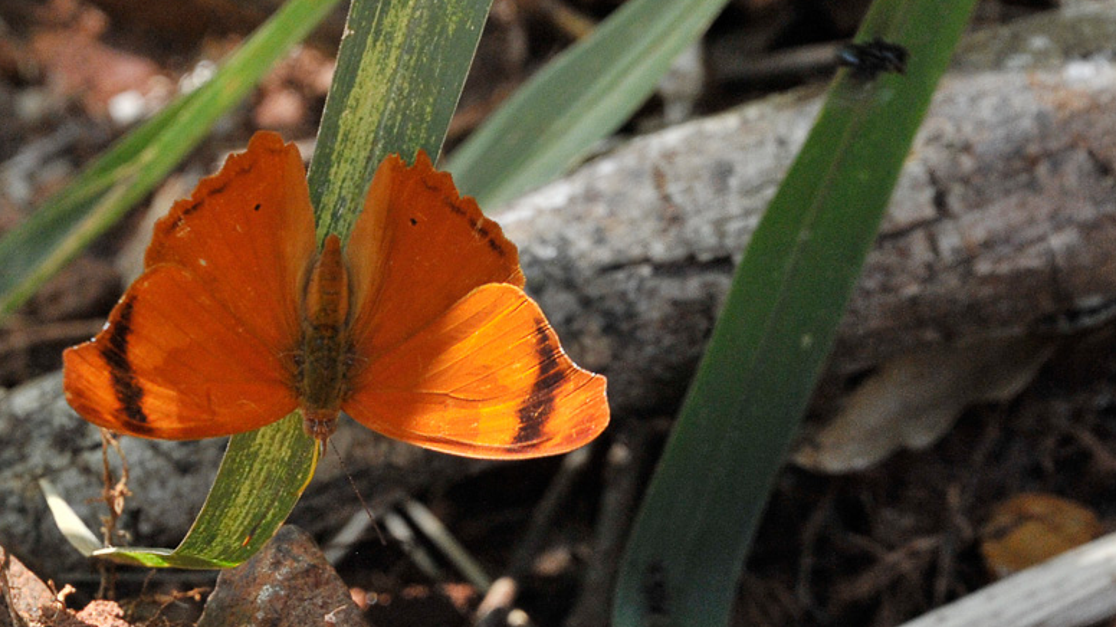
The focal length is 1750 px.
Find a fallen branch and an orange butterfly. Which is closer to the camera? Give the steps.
Fallen branch: pixel (1106, 573), depth ≈ 21.2 cm
Orange butterfly: pixel (335, 324), depth ≈ 17.5 cm
Compare the depths: 17.5 < 21.2
Closer: orange butterfly
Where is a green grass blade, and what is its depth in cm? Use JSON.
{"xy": [59, 227], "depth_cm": 23.2}
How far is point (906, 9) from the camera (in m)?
0.198
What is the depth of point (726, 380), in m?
0.202
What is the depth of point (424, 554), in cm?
24.0
